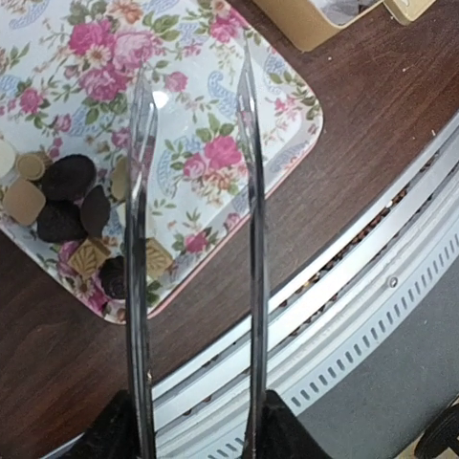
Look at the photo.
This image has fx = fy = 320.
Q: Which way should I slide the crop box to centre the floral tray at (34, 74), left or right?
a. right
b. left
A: b.
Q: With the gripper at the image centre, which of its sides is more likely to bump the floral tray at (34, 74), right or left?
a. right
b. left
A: b.
